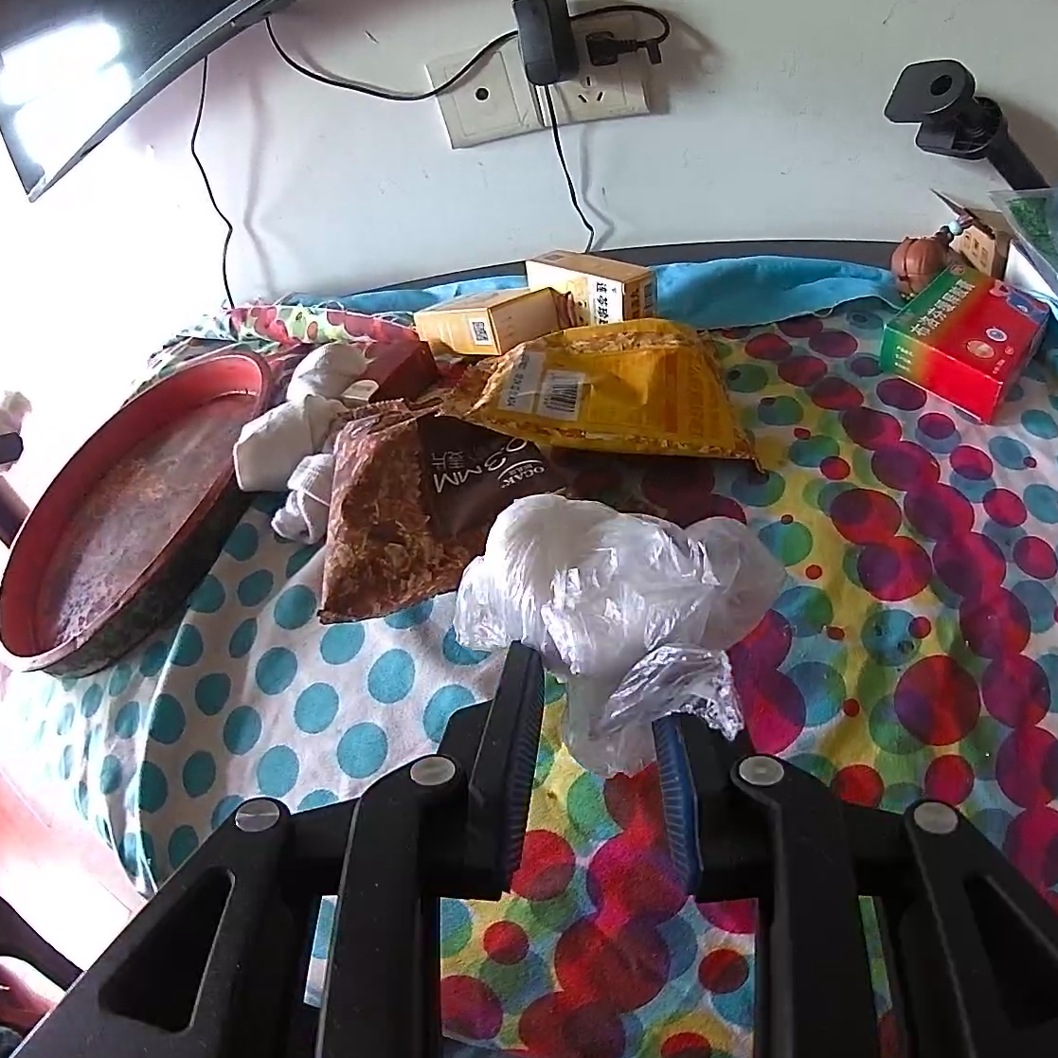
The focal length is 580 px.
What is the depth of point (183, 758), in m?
0.210
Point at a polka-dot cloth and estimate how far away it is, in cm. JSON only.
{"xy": [985, 631], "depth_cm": 18.4}
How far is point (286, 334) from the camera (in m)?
0.476
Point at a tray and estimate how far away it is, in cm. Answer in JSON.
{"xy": [127, 529], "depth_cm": 35.5}
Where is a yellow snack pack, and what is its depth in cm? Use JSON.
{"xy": [627, 387], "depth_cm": 25.9}
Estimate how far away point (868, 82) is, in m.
0.314
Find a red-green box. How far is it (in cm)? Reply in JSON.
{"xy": [969, 331], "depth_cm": 25.5}
